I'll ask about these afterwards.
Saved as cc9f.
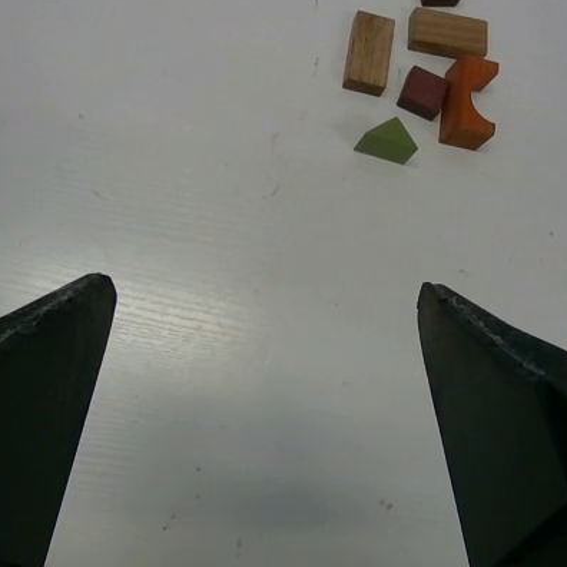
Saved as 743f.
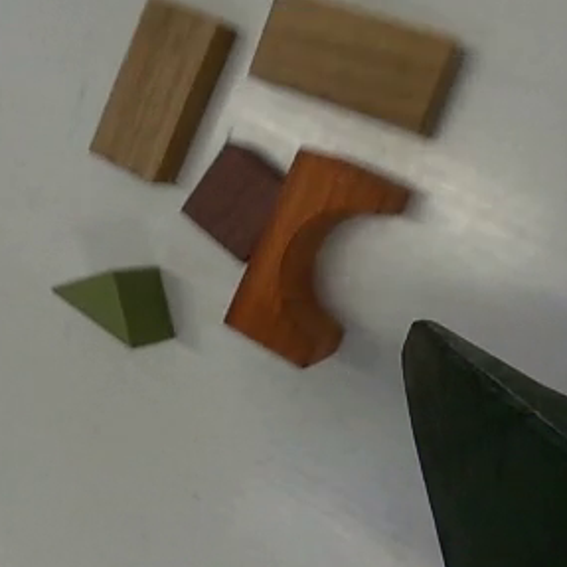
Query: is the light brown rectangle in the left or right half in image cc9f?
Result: Right.
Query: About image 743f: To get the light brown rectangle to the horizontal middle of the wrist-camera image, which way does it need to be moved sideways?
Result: Right.
